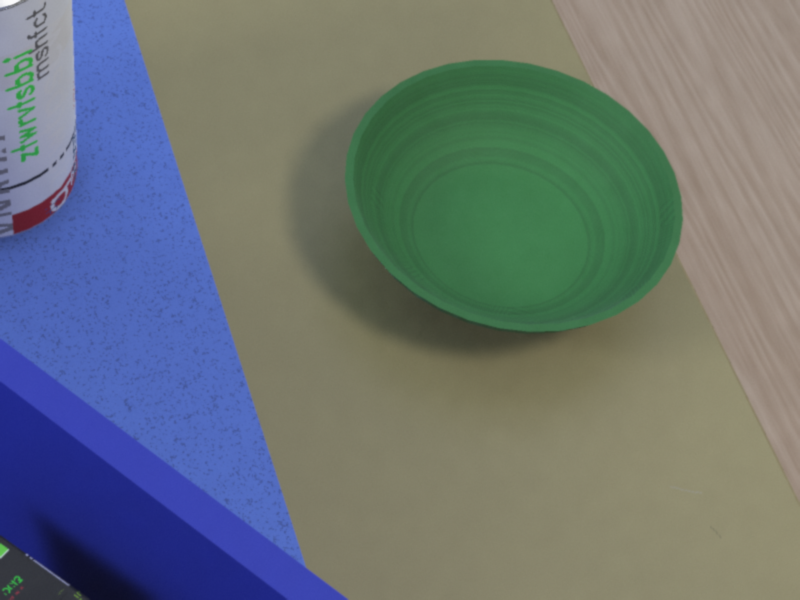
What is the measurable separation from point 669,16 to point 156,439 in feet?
3.710

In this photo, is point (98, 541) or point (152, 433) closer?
point (98, 541)

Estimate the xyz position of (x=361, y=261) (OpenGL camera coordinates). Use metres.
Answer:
(-0.014, 0.014, -0.606)

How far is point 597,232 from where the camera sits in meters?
0.621

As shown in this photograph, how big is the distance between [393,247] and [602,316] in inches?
3.20

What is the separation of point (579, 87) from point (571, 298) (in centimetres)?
8.5

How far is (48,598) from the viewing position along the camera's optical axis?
43.4 centimetres

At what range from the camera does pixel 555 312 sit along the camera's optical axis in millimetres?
593

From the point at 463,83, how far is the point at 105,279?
0.508 feet

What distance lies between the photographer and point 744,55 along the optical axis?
156.7cm

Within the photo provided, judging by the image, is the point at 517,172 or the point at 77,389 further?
the point at 517,172

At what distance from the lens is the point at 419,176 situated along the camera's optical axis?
62.4 cm

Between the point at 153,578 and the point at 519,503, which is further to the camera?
the point at 519,503

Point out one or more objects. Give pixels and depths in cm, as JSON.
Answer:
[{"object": "bowl", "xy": [513, 196], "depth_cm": 62.8}]

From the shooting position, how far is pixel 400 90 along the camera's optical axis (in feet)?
2.013

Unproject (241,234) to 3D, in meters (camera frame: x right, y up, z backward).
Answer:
(-0.058, 0.024, -0.605)

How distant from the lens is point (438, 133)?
629mm

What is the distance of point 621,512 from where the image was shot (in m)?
0.562
